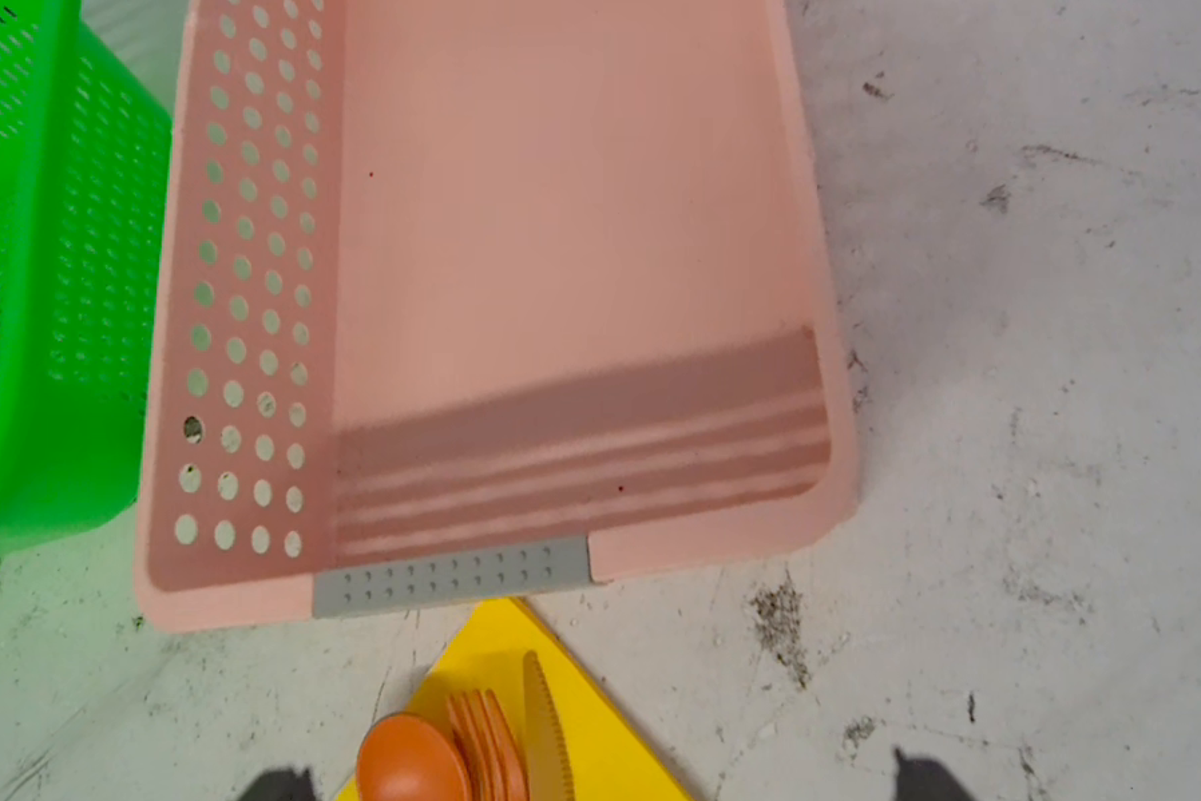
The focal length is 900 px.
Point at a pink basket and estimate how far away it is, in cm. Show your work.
Position in the image: (500, 373)
Opposite edges: (172, 171), (793, 69)
Apparent size = √((793 - 172)² + (171 - 69)²) = 629 px
True size ≈ 22.0 cm
Depth = focal length × true size / apparent size = 900 × 22.0 / 629 = 31.5 cm
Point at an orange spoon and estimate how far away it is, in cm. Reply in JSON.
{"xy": [411, 780], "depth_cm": 27.7}
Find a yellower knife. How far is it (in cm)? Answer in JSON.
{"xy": [544, 746], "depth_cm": 28.0}
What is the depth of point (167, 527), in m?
0.271
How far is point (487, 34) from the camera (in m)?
0.382
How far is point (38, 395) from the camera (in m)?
0.293
